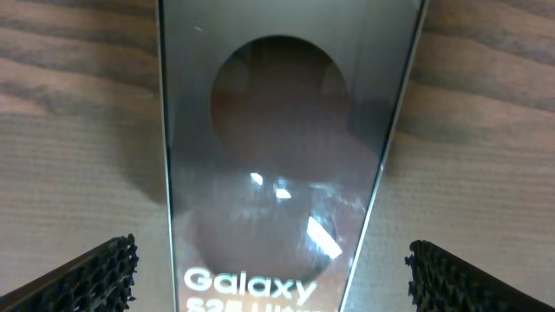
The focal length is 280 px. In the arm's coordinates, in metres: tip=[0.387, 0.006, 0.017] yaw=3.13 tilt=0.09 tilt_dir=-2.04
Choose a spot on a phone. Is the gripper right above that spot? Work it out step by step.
Phone: at (284, 69)
Spot straight below the gripper: (275, 228)
Error right in the picture ~ 0.002 m
Error up in the picture ~ 0.059 m
Picture right, in the arm's axes = (cos(yaw), sin(yaw)) = (cos(3.13), sin(3.13)) = (-1.000, 0.012)
Picture up, in the arm's axes = (-sin(yaw), cos(yaw)) = (-0.012, -1.000)
Move = error right * picture right + error up * picture up = 0.002 * (-1.000, 0.012) + 0.059 * (-0.012, -1.000) = (-0.003, -0.059) m
Target = tip + move = (0.387, 0.006) + (-0.003, -0.059) = (0.384, -0.053) m
Distance to move = sqrt((-0.003)**2 + (-0.059)**2) = 0.059 m
Lined up (within 0.02 m)? 0.059 >= 0.02, so no
